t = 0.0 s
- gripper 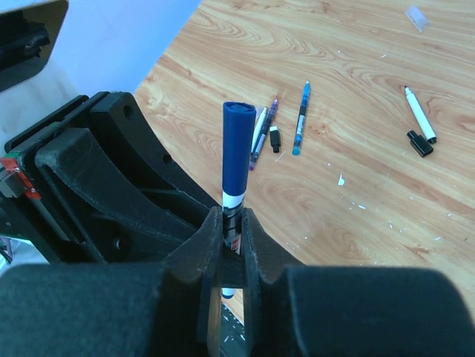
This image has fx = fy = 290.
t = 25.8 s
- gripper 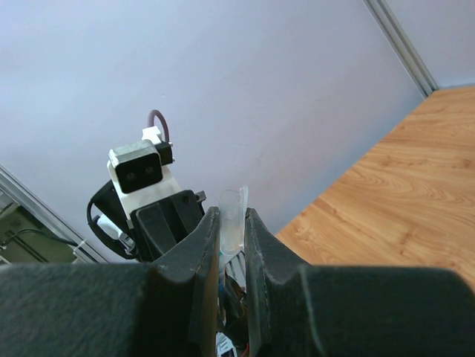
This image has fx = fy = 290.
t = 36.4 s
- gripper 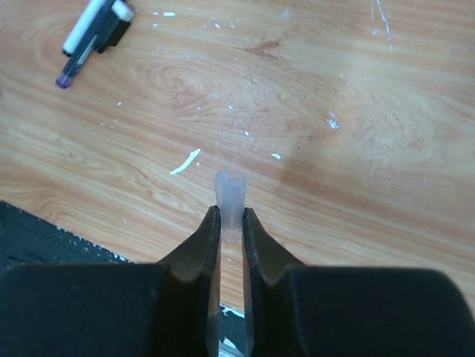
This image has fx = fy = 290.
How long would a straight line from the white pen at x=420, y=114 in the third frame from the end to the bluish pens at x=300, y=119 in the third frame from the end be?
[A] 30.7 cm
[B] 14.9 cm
[B]
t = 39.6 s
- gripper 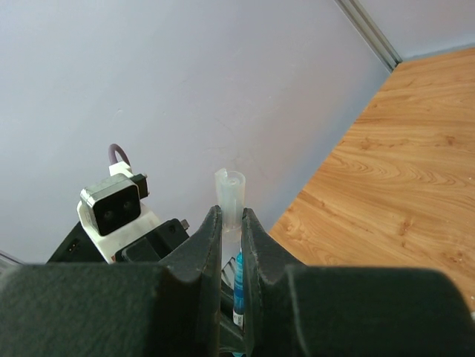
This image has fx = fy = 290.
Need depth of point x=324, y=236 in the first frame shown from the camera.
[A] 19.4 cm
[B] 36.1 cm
[B]
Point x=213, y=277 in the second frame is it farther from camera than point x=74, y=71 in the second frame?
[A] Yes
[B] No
[B]
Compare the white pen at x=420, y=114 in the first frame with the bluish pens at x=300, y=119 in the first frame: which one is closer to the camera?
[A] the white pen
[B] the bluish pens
[A]
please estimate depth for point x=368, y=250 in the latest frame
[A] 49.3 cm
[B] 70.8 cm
[A]
